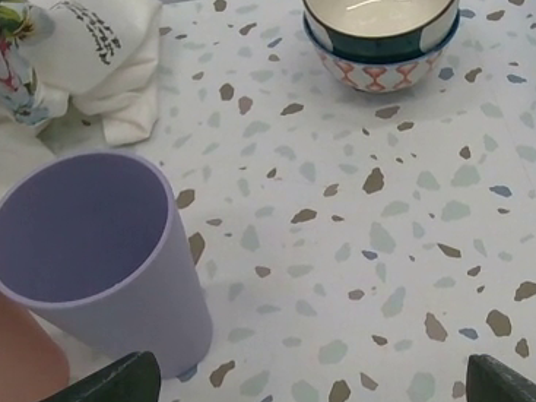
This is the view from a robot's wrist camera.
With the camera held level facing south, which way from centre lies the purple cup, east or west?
east
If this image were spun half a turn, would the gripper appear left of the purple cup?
yes
